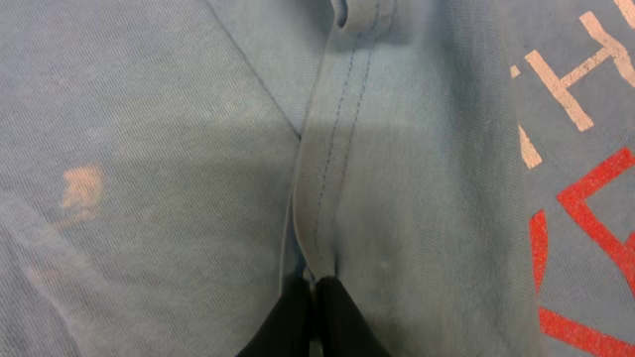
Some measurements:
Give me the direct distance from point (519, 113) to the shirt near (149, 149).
I get 12.5 centimeters.

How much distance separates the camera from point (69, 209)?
Point (69, 209) sits about 10.2 centimeters away.

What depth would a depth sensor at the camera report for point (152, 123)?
Somewhere near 10.5 centimeters.

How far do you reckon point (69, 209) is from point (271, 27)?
About 8.8 centimeters apart.

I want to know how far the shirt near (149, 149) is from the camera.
It's 10.5 centimeters away.

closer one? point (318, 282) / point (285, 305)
That would be point (285, 305).

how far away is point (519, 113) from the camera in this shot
About 11.0 centimeters.

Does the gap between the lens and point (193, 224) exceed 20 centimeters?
Nope

